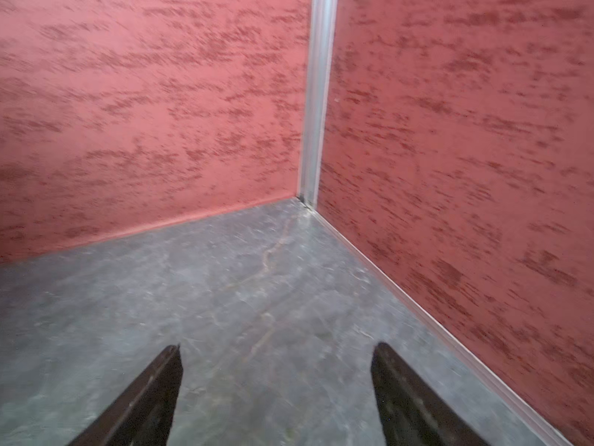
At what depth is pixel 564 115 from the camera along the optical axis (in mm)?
238

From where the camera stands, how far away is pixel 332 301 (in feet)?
1.15

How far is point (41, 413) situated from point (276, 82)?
52.5 centimetres

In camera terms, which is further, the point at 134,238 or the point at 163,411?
the point at 134,238

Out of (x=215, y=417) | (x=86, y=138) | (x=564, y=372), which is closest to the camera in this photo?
(x=215, y=417)

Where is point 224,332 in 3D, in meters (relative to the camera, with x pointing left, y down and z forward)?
(0.089, 0.123, 0.299)

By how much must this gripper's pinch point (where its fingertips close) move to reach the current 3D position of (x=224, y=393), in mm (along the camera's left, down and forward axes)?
(62, 109, 151)

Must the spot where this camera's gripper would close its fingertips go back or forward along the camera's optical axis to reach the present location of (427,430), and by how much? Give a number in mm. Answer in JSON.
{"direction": "back", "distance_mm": 28}

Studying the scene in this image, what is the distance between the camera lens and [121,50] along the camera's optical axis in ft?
1.08

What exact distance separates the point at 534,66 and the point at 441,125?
0.300ft

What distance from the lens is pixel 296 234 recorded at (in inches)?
18.28

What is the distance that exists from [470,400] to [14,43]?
0.64 meters

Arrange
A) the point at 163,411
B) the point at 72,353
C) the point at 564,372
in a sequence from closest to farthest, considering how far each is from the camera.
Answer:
the point at 163,411
the point at 72,353
the point at 564,372

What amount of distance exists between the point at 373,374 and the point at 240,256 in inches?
13.04

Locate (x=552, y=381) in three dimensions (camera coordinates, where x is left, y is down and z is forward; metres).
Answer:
(-0.263, 0.154, 0.293)

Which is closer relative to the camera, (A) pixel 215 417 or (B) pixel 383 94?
(A) pixel 215 417

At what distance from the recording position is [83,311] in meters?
0.30

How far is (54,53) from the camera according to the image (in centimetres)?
29.5

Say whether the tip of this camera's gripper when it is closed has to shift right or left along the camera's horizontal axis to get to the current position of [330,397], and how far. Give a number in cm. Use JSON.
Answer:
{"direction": "right", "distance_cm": 4.2}

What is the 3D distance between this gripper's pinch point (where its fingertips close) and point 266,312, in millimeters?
241

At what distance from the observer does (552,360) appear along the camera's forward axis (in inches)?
11.33

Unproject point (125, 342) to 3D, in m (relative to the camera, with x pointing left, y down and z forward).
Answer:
(0.200, 0.130, 0.276)

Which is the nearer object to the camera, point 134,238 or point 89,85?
point 89,85

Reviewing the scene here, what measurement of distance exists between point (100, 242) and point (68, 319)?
0.15 m

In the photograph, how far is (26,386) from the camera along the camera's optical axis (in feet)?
0.76

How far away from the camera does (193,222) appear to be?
1.544 ft

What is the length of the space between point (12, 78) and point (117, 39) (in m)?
0.14
